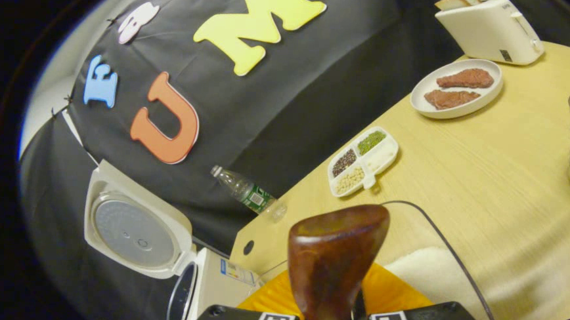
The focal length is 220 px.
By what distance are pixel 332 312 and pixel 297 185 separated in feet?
1.812

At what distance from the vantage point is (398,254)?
0.194 meters

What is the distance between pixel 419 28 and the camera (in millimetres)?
419

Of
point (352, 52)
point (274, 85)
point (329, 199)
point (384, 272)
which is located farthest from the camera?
point (274, 85)

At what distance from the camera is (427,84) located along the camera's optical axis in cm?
36.5

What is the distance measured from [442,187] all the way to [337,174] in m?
0.249

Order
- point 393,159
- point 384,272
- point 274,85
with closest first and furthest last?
1. point 384,272
2. point 393,159
3. point 274,85

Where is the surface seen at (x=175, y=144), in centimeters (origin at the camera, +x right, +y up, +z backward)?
(-39.8, 6.8, -68.9)

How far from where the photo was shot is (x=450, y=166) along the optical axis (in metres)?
0.218

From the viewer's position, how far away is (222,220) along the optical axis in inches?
30.76

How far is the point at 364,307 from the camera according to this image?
0.219 feet

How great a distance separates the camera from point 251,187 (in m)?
0.508

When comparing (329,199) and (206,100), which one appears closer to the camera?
(329,199)

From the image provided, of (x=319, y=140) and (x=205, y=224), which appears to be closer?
(x=319, y=140)

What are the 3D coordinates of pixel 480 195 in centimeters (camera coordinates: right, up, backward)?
(20.5, -4.1, -15.2)

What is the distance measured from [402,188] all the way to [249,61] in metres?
0.563

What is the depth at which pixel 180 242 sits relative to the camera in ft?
1.045

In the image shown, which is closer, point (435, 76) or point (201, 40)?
point (435, 76)

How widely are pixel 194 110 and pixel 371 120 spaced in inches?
22.07

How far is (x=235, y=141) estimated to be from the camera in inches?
26.41

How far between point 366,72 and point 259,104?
326 millimetres

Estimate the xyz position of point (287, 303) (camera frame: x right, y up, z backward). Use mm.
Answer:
(-3, -75, -78)

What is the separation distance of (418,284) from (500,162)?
0.187 m
